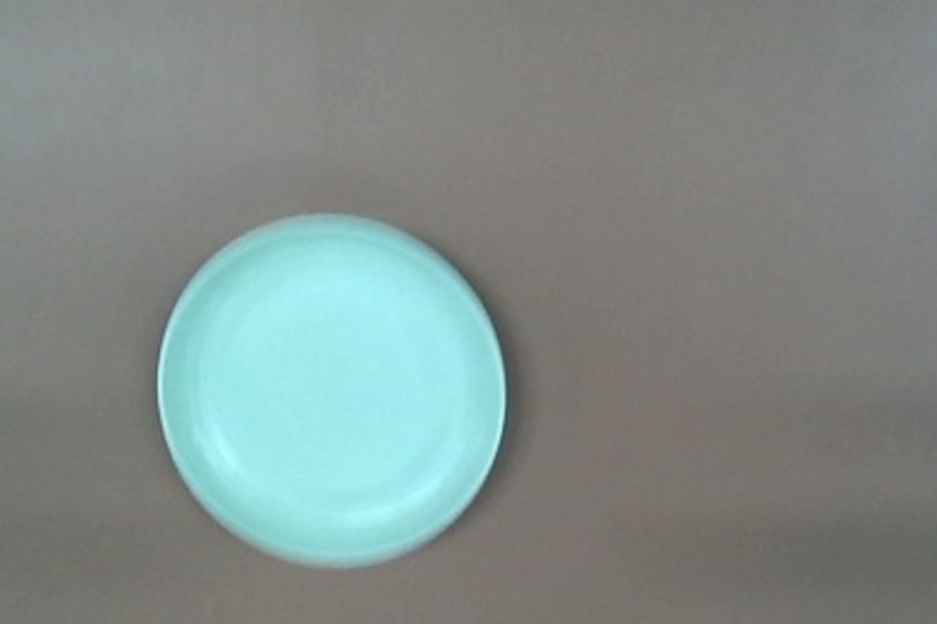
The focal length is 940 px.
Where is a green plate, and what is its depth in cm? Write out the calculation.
Location: (331, 389)
Endpoints: (331, 214), (331, 566)
Span in the image = 566 - 214 = 352 px
True span ≈ 20.5 cm
Depth = focal length * true span / span in the image = 940 * 20.5 / 352 = 54.7 cm
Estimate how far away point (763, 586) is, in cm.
57.2
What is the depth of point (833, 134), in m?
0.516
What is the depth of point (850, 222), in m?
0.525
